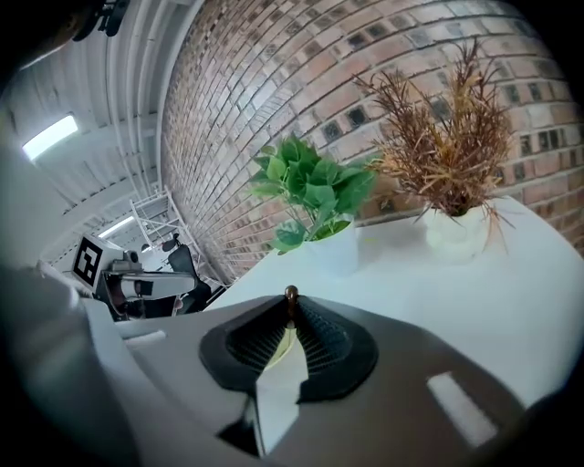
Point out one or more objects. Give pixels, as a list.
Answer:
- cup (284, 346)

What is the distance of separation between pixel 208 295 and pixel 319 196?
1792mm

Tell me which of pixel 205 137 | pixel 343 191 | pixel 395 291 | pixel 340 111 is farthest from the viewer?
pixel 205 137

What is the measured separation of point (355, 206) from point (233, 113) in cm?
60.5

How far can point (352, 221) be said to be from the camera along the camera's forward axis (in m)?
0.223

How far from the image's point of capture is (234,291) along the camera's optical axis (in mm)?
406

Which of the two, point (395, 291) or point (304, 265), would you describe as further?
point (304, 265)

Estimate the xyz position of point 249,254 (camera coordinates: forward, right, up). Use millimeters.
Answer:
(932, -305, -176)

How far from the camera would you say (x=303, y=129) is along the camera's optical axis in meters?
0.353

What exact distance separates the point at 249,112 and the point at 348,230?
539 millimetres

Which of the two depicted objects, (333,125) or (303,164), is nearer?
(303,164)

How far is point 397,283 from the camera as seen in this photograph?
17.6 centimetres

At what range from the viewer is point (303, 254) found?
1.413 ft

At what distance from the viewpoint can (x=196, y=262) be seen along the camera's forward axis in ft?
6.392

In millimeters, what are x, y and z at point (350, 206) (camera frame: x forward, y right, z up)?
(249, 110, 43)

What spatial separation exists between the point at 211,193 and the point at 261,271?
0.727 m

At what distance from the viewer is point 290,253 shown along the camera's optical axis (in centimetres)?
48.5

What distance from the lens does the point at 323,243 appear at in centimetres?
21.7
